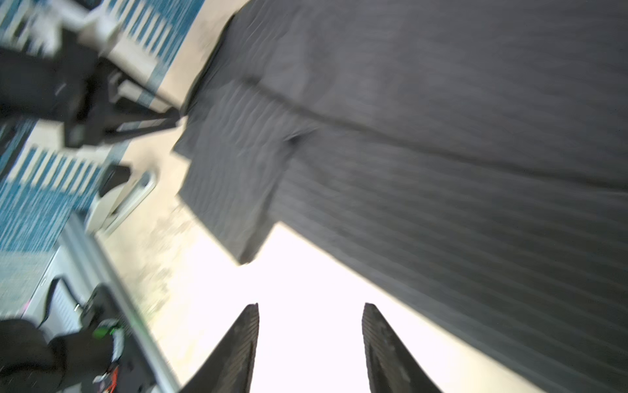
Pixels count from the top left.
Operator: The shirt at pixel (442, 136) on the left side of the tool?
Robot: no
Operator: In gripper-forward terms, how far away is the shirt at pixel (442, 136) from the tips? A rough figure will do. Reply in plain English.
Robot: The remaining forward travel before the fingers are even with the shirt at pixel (442, 136) is 14 centimeters.
